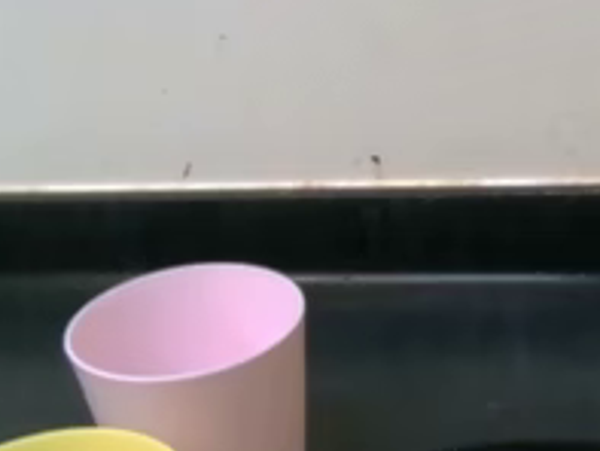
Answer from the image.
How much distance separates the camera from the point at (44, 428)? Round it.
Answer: Somewhere near 43cm.
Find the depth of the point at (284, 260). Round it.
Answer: About 52cm from the camera.
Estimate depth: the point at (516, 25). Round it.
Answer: Its depth is about 47cm.
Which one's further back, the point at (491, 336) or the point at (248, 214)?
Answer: Looks like the point at (248, 214).
